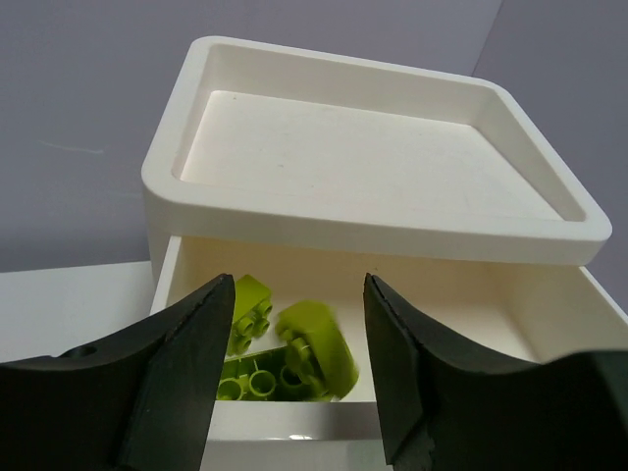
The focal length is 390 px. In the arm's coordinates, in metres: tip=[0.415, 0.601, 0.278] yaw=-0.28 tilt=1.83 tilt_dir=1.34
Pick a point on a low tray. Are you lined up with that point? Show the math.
Low tray: pixel (294, 422)
Going straight down, the gripper lands at: (277, 377)
Error right in the image ≈ 0.005 m
Error up in the image ≈ -0.041 m
Image right, in the arm's axes = (cos(yaw), sin(yaw)) = (cos(-0.28), sin(-0.28)) = (0.961, -0.276)
Image up, in the arm's axes = (-sin(yaw), cos(yaw)) = (0.276, 0.961)
Move = error right × image right + error up × image up = 0.005 × (0.961, -0.276) + (-0.041) × (0.276, 0.961) = (-0.007, -0.041) m
Goal = tip + move = (0.415, 0.601) + (-0.007, -0.041) = (0.408, 0.560) m
Distance to move = √((-0.007)² + (-0.041)²) = 0.042 m
Lined up (within 0.02 m)? 0.042 ≥ 0.02, so no
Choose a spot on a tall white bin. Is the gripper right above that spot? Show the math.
Tall white bin: pixel (373, 231)
Going straight down, the gripper lands at: (277, 377)
Error right in the image ≈ 0.037 m
Error up in the image ≈ 0.050 m
Image right, in the arm's axes = (cos(yaw), sin(yaw)) = (cos(-0.28), sin(-0.28)) = (0.961, -0.276)
Image up, in the arm's axes = (-sin(yaw), cos(yaw)) = (0.276, 0.961)
Move = error right × image right + error up × image up = 0.037 × (0.961, -0.276) + 0.050 × (0.276, 0.961) = (0.049, 0.038) m
Goal = tip + move = (0.415, 0.601) + (0.049, 0.038) = (0.464, 0.639) m
Distance to move = √(0.049² + 0.038²) = 0.062 m
Lined up (within 0.02 m)? 0.062 ≥ 0.02, so no
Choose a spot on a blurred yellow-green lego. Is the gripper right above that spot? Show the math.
Blurred yellow-green lego: pixel (320, 358)
Going straight down, the gripper lands at: (277, 377)
Error right in the image ≈ 0.020 m
Error up in the image ≈ 0.007 m
Image right, in the arm's axes = (cos(yaw), sin(yaw)) = (cos(-0.28), sin(-0.28)) = (0.961, -0.276)
Image up, in the arm's axes = (-sin(yaw), cos(yaw)) = (0.276, 0.961)
Move = error right × image right + error up × image up = 0.020 × (0.961, -0.276) + 0.007 × (0.276, 0.961) = (0.021, 0.001) m
Goal = tip + move = (0.415, 0.601) + (0.021, 0.001) = (0.436, 0.602) m
Distance to move = √(0.021² + 0.001²) = 0.021 m
Lined up (within 0.02 m)? 0.021 ≥ 0.02, so no
